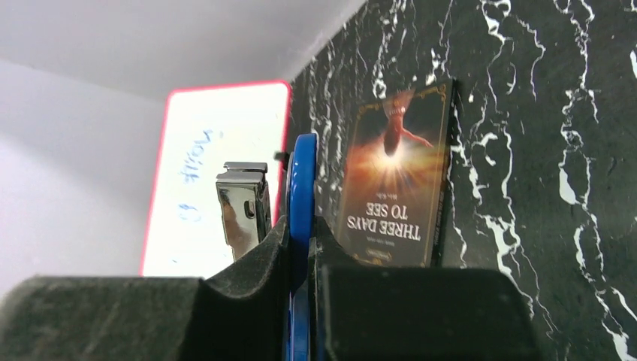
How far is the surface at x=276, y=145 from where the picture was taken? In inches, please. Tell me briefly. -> Measured from the camera, the surface at x=276, y=145 is 22.8 in away.
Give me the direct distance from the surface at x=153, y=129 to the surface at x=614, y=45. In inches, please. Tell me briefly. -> As the crow flies, the surface at x=153, y=129 to the surface at x=614, y=45 is 35.2 in.
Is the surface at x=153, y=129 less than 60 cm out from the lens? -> no
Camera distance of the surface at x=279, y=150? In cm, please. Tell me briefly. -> From the viewpoint of this photo, the surface at x=279, y=150 is 57.3 cm away.
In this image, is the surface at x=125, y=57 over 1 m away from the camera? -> no
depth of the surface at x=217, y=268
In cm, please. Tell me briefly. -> The camera sees the surface at x=217, y=268 at a depth of 58.5 cm.
